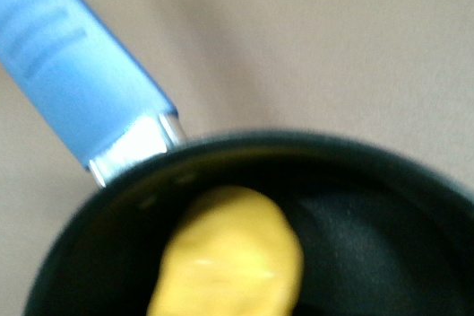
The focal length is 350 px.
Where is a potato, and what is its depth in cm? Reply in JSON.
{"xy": [228, 302], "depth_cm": 11.5}
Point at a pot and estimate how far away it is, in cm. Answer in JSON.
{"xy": [393, 261], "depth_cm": 15.5}
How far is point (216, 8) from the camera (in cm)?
17.4
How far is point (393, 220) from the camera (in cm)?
15.3
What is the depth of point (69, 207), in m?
0.208
